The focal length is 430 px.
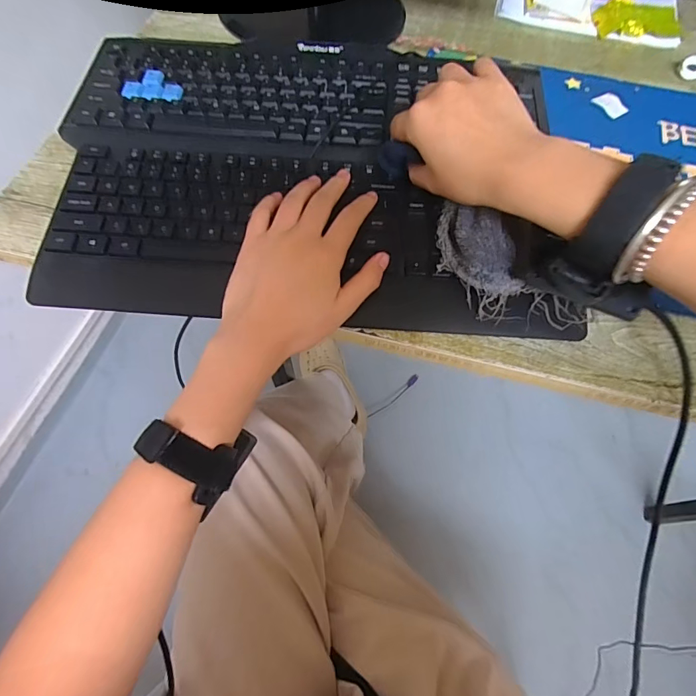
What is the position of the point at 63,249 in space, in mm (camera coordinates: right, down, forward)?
(-214, -74, 323)

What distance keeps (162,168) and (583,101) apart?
1.408 ft

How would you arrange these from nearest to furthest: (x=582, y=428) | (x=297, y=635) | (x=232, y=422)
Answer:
(x=232, y=422) → (x=297, y=635) → (x=582, y=428)

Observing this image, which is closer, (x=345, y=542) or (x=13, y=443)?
(x=345, y=542)

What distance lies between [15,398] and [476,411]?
1.024 metres

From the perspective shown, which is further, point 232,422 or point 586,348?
point 586,348

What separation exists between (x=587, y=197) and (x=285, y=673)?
42.5cm

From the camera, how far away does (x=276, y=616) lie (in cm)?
38.4

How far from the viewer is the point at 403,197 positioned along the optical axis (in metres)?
0.348

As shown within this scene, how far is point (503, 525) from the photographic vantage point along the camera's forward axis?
96.3 centimetres

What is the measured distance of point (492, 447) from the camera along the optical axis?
102.2 cm

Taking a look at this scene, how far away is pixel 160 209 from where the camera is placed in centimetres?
34.1

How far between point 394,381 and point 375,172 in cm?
78.7

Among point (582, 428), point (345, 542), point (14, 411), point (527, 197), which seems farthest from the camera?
point (582, 428)

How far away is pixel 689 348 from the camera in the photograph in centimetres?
31.9

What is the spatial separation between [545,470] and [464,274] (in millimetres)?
883

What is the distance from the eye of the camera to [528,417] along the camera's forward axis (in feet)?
3.464

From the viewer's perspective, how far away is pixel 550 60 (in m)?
0.484

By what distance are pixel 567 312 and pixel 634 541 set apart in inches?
36.30

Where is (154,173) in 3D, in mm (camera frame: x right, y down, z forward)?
(-160, -145, 354)

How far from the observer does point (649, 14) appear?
50.3 cm

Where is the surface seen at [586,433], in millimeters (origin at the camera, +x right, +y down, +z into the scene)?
(583, 208, 1043)
